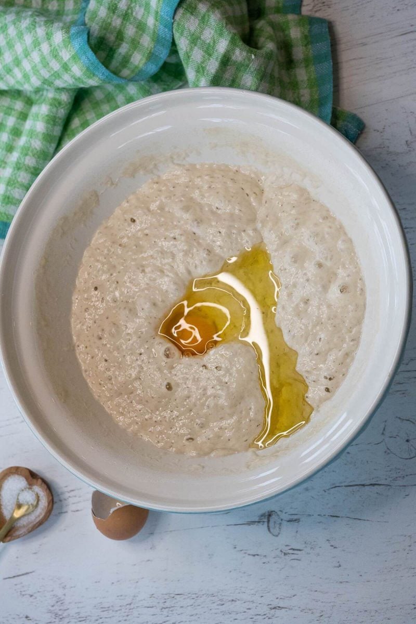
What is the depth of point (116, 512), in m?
0.784
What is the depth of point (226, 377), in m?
0.765
